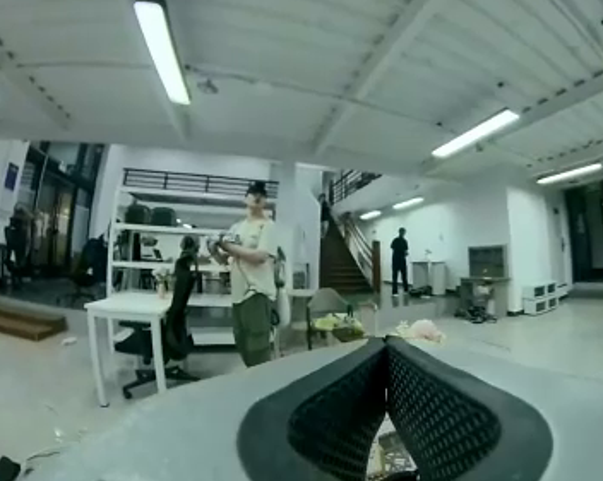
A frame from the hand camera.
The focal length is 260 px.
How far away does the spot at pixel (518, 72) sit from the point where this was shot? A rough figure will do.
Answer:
156 cm
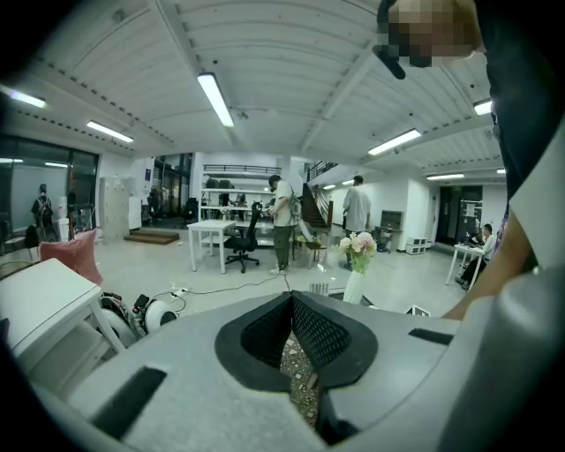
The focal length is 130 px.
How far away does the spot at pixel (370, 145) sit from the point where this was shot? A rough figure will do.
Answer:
274 cm
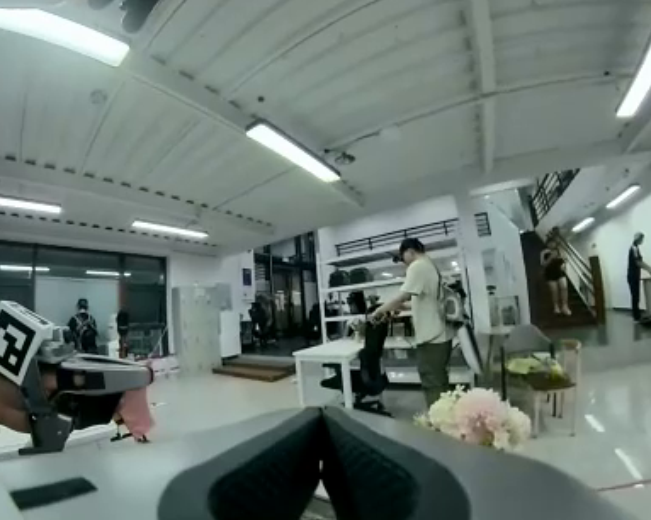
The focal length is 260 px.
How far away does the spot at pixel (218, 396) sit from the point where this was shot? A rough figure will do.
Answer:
316 cm
